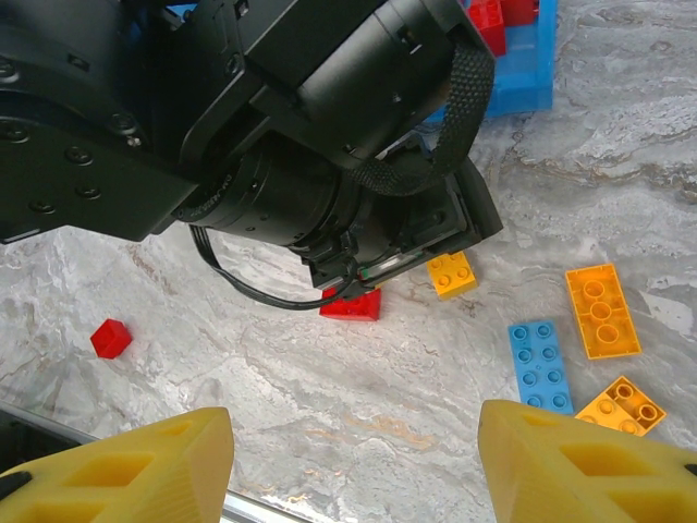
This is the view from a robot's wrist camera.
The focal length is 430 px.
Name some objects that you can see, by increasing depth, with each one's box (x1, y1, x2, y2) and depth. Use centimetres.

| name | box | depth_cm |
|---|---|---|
| orange toy brick | [575, 376, 667, 436] | 27.2 |
| orange toy brick | [566, 264, 641, 360] | 28.5 |
| blue toy brick | [509, 320, 574, 415] | 29.8 |
| blue toy brick | [426, 0, 558, 124] | 33.5 |
| red toy brick | [90, 319, 132, 358] | 46.4 |

